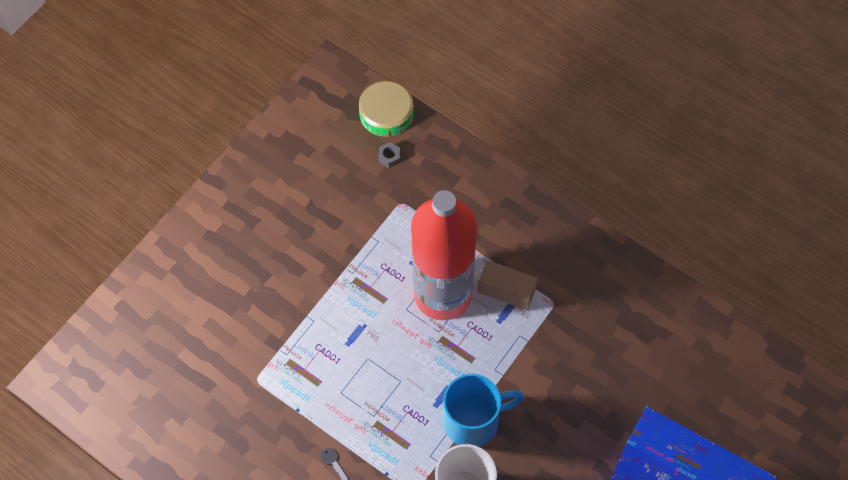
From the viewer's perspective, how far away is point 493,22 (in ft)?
10.551

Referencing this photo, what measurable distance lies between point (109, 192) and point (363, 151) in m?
1.043

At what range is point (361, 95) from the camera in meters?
2.187

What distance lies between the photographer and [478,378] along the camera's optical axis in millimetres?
1939

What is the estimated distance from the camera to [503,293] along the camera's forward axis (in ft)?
6.715

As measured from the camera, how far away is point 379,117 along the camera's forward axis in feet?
7.111

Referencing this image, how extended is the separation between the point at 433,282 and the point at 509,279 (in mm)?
154

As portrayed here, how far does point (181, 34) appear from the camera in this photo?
3209 millimetres

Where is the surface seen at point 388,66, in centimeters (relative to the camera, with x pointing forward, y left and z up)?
(316.9, 8.0, 39.2)

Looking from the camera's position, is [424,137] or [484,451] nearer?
[484,451]

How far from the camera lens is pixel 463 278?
6.379 feet

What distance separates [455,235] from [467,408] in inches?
11.79

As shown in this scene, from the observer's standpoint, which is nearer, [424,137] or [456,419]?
[456,419]

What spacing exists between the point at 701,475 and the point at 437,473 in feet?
1.160

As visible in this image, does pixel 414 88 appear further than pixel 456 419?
Yes

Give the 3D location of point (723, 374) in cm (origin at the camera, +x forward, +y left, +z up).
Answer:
(202.7, -43.3, -19.4)

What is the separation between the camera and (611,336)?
2052 mm
